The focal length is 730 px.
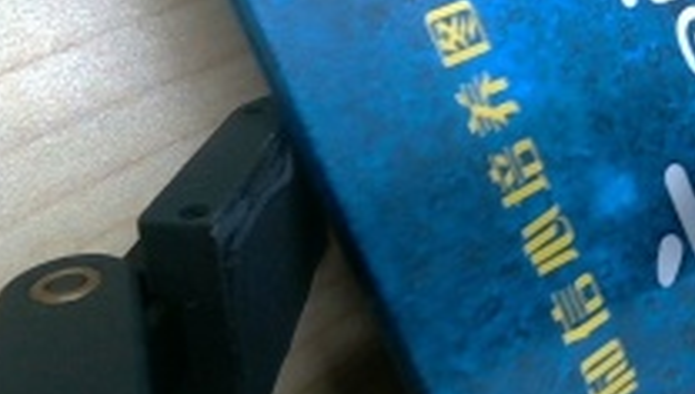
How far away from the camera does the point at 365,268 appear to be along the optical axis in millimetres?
80

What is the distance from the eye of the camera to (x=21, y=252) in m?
0.101

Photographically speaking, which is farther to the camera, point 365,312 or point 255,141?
point 365,312

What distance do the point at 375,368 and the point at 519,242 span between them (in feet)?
0.128

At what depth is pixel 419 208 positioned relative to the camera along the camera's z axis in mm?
81

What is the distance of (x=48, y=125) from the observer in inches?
4.05

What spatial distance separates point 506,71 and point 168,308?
0.148ft

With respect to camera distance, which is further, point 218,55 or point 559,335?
point 218,55

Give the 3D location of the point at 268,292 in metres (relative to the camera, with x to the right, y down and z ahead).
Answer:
(-0.007, 0.009, 0.075)

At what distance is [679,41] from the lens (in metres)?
0.092

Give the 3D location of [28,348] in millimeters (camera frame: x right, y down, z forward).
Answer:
(-25, 12, 64)

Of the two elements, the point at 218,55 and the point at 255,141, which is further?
the point at 218,55

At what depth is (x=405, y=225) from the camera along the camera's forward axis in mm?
80

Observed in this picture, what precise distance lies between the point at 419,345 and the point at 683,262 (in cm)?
3.7

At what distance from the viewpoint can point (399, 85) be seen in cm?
8.1

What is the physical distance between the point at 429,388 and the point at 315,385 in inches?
1.33

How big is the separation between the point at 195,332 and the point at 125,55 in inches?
2.02

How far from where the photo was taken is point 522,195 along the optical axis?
0.084m

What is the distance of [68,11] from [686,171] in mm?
87

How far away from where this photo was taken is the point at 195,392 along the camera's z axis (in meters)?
0.073

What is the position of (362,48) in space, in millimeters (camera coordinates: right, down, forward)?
(2, -17, 80)
